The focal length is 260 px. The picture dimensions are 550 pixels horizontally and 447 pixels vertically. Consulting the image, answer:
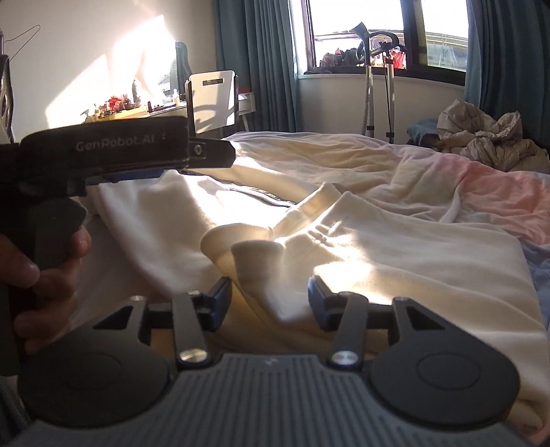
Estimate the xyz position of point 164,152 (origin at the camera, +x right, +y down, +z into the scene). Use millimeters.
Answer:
(-43, -28, 97)

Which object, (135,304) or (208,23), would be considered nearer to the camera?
(135,304)

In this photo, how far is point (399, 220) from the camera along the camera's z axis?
27.7 cm

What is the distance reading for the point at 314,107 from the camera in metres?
1.73

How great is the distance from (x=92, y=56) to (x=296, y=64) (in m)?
1.38

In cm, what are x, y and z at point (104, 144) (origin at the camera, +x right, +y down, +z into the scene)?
(-6.6, -3.0, 8.3)

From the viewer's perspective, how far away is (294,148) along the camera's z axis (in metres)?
0.57

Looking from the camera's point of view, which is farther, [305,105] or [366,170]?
[305,105]

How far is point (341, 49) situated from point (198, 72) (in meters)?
1.13

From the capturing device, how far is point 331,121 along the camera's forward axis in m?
1.70

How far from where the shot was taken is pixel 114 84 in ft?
3.91

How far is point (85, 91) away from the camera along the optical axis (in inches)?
41.48

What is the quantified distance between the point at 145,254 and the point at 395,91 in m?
1.70

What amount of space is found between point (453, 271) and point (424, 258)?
34mm

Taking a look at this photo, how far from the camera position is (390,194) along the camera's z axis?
39.1cm

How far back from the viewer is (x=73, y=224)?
0.397ft

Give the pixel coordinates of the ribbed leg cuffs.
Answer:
[248,251]

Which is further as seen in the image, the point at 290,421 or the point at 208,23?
the point at 208,23
